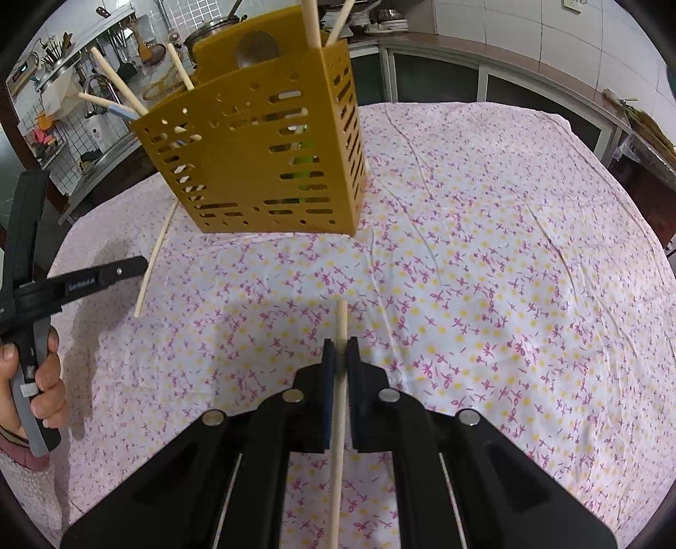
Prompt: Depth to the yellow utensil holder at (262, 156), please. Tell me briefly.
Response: The yellow utensil holder at (262, 156) appears at a camera distance of 0.144 metres.

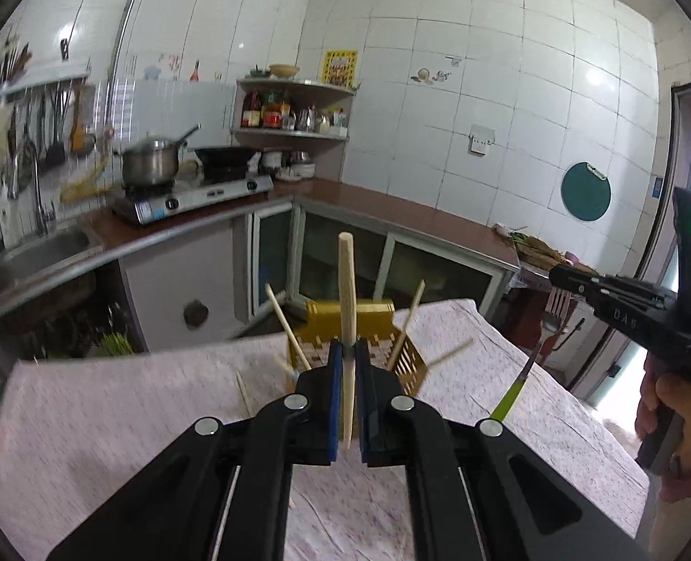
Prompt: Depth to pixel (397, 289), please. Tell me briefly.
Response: Pixel (397, 289) appears at a camera distance of 1.340 metres.

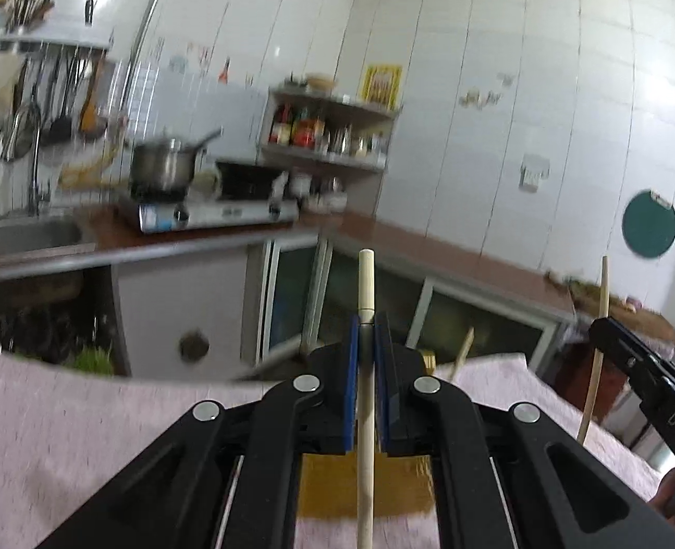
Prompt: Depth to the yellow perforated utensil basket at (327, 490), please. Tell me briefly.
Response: The yellow perforated utensil basket at (327, 490) appears at a camera distance of 0.231 metres.

